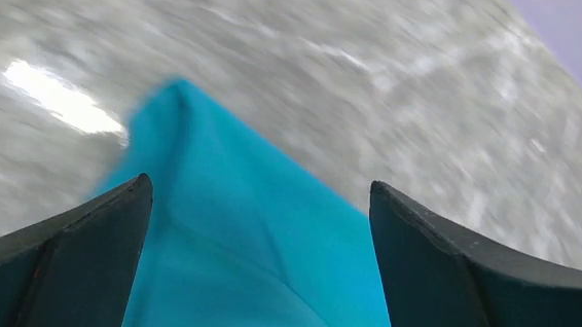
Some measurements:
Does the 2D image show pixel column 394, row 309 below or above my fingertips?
Below
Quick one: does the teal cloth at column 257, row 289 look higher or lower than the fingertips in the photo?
Lower
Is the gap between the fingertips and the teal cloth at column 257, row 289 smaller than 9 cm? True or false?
False
